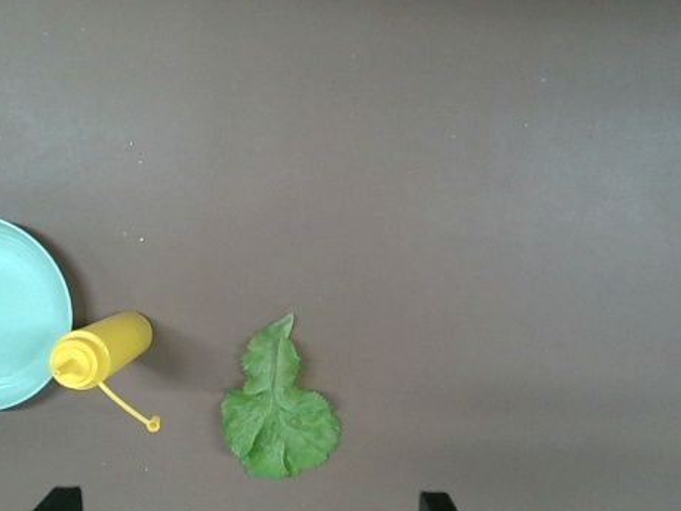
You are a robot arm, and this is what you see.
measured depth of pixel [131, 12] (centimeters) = 55.8
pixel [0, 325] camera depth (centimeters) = 55.3
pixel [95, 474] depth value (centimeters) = 57.3
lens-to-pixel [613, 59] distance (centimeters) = 59.5
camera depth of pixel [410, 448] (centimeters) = 59.6
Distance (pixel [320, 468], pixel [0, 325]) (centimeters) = 36.3
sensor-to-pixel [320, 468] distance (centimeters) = 59.0
